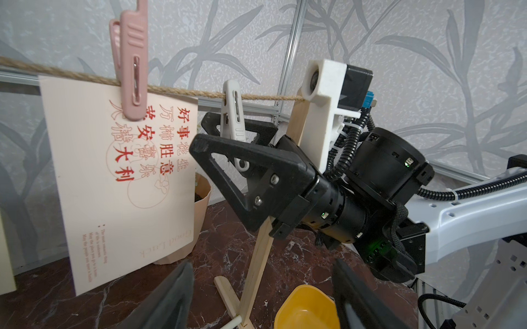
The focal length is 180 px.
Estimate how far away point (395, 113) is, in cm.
63.5
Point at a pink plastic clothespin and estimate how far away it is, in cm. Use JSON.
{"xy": [129, 31], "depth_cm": 10.5}
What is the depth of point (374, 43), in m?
0.649
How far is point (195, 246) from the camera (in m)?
0.552
